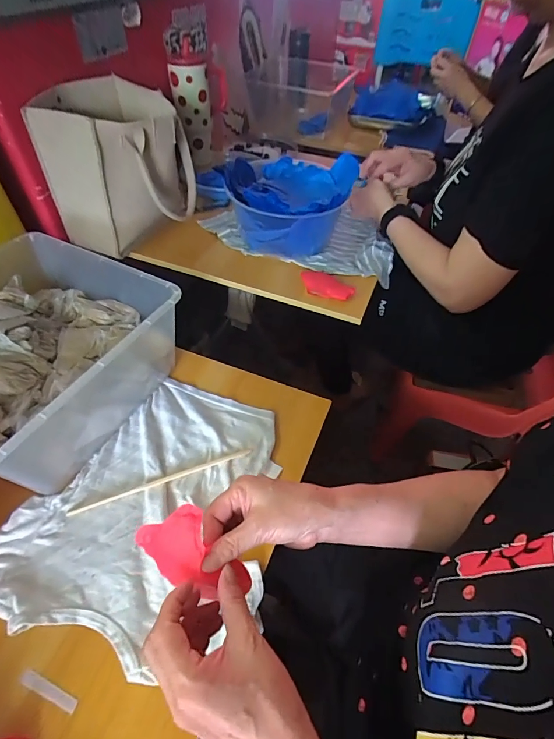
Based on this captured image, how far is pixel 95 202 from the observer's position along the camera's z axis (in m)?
0.639

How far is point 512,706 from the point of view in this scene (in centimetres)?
19.3

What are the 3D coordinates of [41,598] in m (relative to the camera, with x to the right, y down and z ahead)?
(-0.242, 0.234, 0.380)

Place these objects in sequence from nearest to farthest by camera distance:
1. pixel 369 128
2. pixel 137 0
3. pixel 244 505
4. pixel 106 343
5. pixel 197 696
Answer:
pixel 197 696 → pixel 244 505 → pixel 106 343 → pixel 137 0 → pixel 369 128

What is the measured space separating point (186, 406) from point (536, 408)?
681 mm

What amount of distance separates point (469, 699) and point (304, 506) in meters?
0.157

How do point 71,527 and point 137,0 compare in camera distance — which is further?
point 137,0

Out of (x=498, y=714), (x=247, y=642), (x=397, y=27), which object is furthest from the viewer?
(x=397, y=27)

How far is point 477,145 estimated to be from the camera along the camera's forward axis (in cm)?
60.9

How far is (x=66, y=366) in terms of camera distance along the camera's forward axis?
50.2cm

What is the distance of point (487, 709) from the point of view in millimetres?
202

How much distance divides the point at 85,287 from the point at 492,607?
2.057 feet

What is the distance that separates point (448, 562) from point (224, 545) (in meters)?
0.180

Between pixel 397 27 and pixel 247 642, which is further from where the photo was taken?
pixel 397 27

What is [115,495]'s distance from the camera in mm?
455

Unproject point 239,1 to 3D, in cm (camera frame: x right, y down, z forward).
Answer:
(-10.0, -96.5, 98.3)

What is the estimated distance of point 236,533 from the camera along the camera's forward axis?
31.4cm

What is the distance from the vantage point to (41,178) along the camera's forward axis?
0.660 meters

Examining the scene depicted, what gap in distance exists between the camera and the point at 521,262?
639mm

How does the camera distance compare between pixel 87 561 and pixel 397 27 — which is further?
pixel 397 27

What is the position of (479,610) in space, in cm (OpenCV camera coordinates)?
(12.9, 15.4, 23.7)

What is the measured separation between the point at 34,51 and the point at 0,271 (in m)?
0.330
